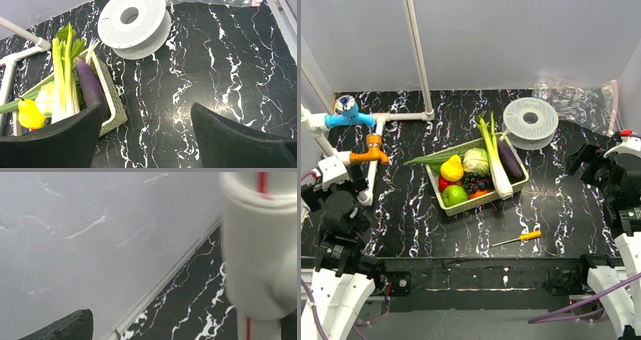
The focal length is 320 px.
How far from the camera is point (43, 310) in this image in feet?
1.25

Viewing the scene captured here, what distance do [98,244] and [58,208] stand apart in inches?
2.94

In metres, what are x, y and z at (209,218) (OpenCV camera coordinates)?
(0.109, -0.065, 0.560)

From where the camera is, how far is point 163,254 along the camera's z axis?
51.1 cm

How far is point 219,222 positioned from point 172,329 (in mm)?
223

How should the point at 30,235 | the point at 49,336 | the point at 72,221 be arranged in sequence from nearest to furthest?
the point at 49,336, the point at 30,235, the point at 72,221

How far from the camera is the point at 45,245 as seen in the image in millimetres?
354

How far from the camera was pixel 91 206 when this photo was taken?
1.244 feet

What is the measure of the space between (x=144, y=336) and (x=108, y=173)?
21.6 centimetres

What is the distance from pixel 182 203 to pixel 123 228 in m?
0.12

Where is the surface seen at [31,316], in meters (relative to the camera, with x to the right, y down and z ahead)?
(-0.130, 0.069, 0.373)

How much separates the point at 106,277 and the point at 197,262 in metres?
0.15

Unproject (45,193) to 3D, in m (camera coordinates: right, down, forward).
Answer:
(-0.100, -0.060, 0.334)

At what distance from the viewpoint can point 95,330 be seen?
0.44m

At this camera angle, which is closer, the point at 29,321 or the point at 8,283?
the point at 8,283

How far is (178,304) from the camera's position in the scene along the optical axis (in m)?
0.46

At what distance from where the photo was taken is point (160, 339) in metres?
0.43

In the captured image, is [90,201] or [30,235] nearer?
[30,235]

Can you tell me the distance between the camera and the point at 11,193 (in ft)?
1.02

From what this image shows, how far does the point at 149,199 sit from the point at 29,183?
0.17m

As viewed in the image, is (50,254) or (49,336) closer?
(49,336)

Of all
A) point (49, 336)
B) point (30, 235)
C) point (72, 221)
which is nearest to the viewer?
point (49, 336)

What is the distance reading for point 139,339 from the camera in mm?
437
